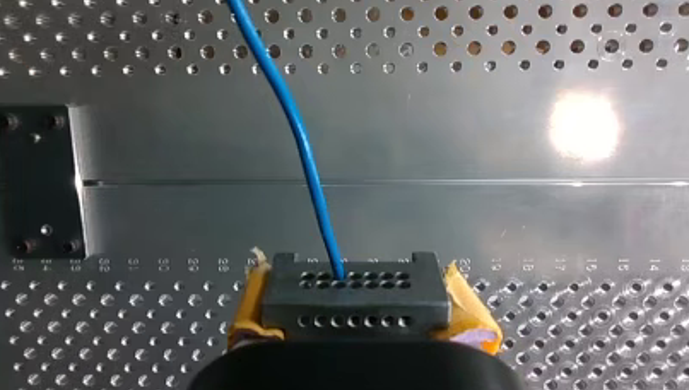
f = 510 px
Operator: Which of point (329, 36) and point (48, 387) is at the front, depth-wise? Tell me briefly.
Robot: Of point (48, 387) and point (329, 36), the one nearer the lens is point (329, 36).
Operator: Range to point (294, 185)? Roughly is fine. Tell me briefly.
Robot: From the lens, point (294, 185) is about 331 millimetres away.
Operator: What depth would a depth sensor at the camera report for point (657, 183)? Roughly is fine. Tell me briefly.
Robot: From the lens, point (657, 183) is about 320 millimetres away.
Operator: distance from camera to point (529, 377)? Roughly is fine. Tell me briefly.
Robot: Point (529, 377) has a depth from the camera of 346 millimetres.
